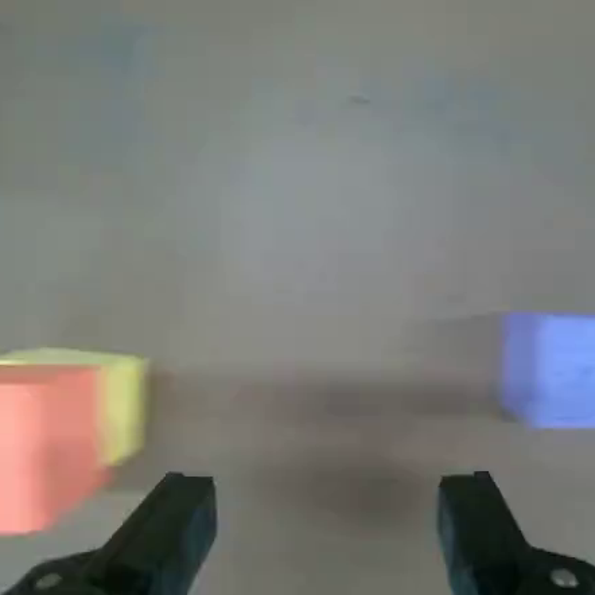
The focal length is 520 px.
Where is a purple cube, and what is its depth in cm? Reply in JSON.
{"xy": [572, 368], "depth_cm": 26.7}
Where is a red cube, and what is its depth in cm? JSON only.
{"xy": [14, 430], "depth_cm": 21.5}
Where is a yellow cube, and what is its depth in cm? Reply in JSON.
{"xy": [124, 372], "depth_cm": 30.9}
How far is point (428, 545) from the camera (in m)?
0.338
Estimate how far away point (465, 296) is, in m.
0.329
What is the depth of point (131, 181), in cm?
32.0
